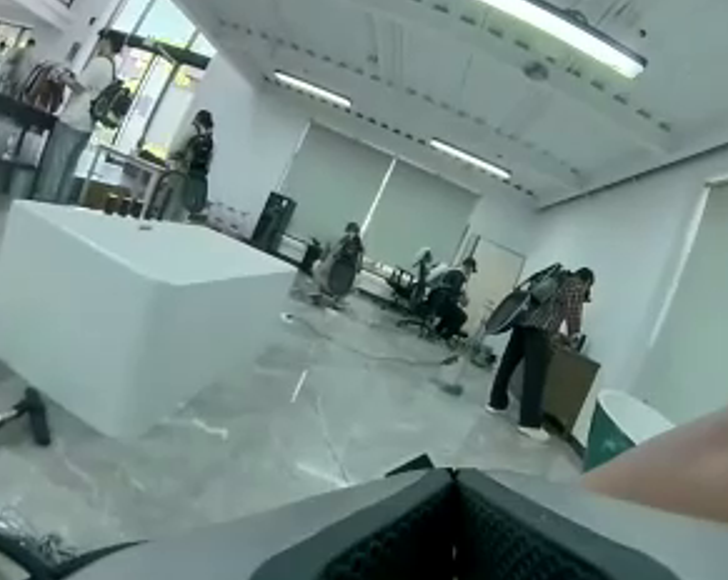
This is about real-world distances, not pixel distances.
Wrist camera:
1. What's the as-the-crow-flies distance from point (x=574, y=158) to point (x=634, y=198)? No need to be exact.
about 109cm
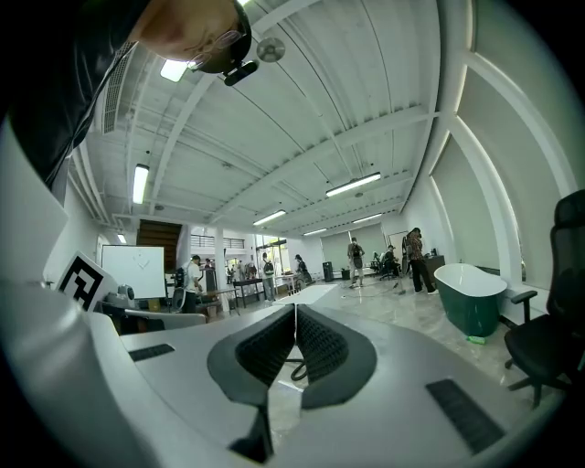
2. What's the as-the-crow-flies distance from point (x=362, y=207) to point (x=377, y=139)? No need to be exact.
about 332cm
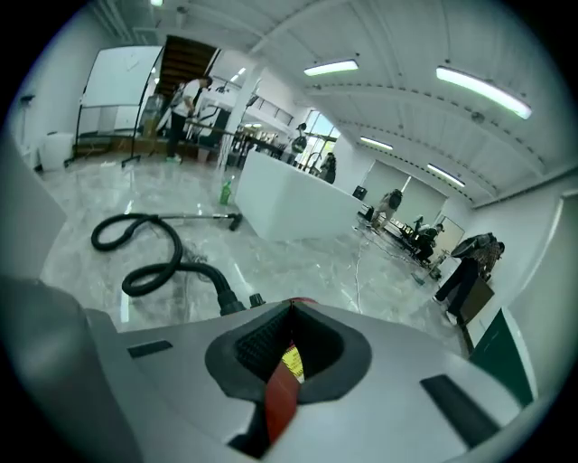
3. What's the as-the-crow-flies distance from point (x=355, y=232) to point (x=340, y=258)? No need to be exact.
about 140cm
